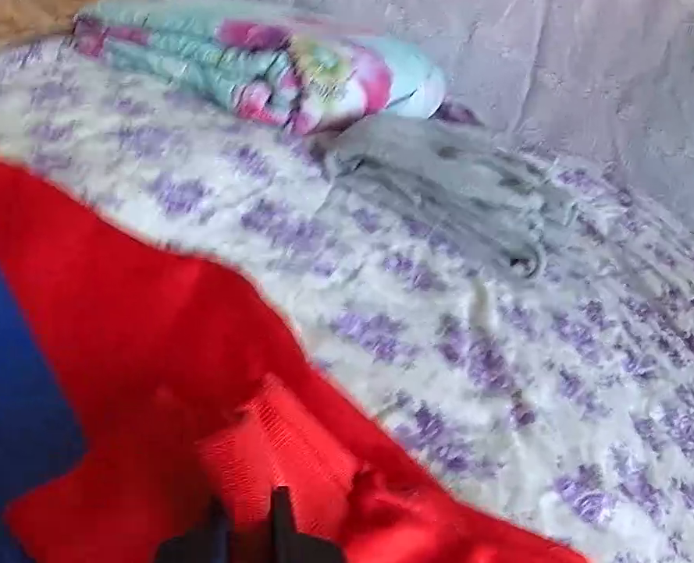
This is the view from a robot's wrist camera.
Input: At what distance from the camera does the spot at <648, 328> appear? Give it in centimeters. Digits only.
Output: 51.9
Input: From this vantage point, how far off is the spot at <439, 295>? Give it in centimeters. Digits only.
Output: 34.2
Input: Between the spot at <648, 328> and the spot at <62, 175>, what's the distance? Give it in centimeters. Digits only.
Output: 62.2
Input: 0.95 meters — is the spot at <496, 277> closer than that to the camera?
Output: yes
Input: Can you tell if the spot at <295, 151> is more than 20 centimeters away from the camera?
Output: yes
